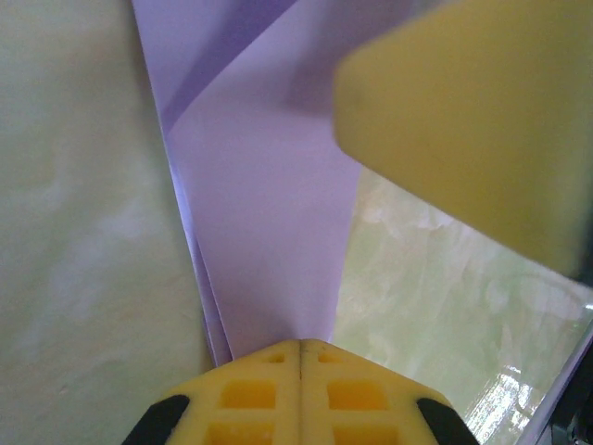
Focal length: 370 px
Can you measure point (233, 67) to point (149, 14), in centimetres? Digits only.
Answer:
1.7
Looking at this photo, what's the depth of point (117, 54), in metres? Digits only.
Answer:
0.061
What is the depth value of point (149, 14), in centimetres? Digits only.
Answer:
6.2
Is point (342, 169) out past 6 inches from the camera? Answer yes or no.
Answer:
No
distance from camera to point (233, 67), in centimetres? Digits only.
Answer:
7.2
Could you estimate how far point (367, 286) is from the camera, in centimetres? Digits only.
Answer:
11.0
